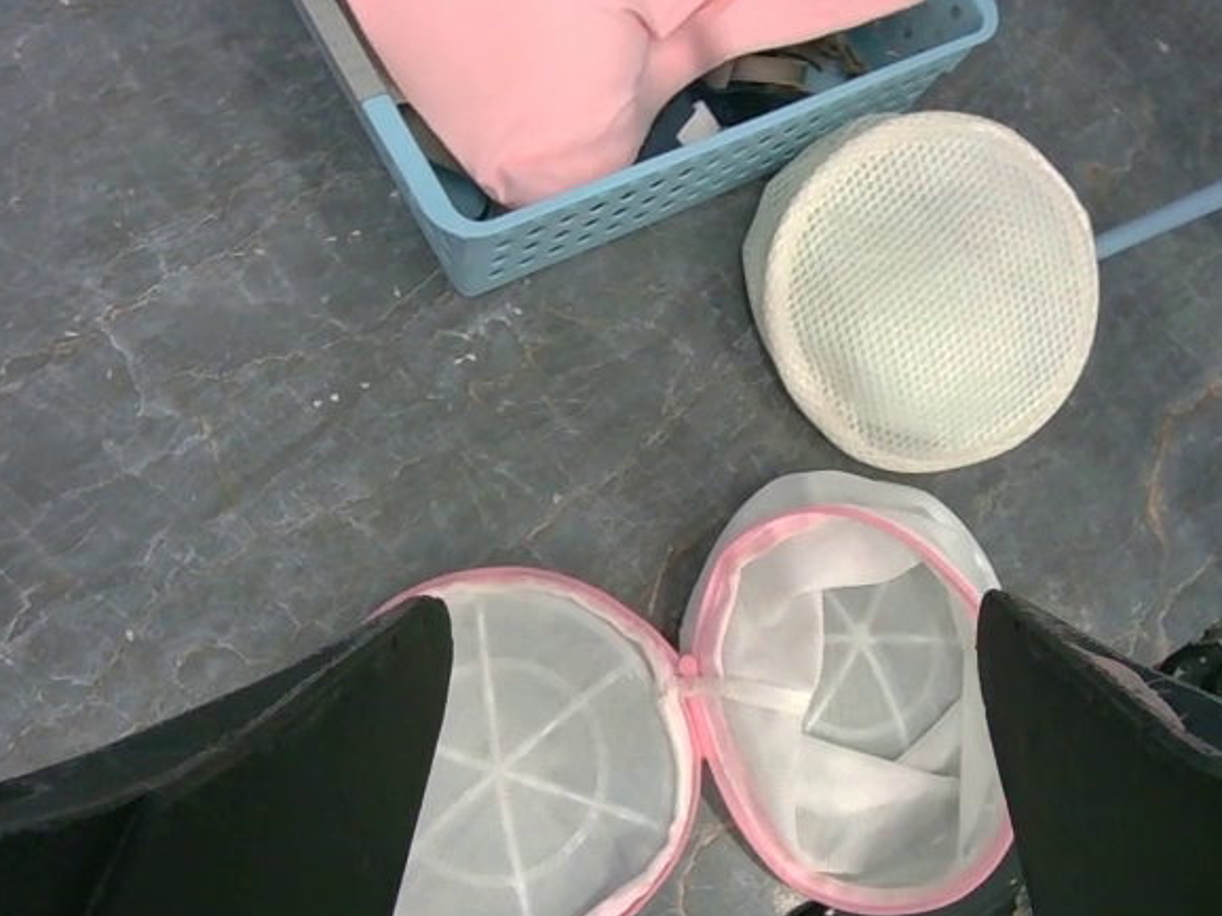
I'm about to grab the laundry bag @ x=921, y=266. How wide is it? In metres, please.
0.160m
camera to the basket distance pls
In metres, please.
0.375m
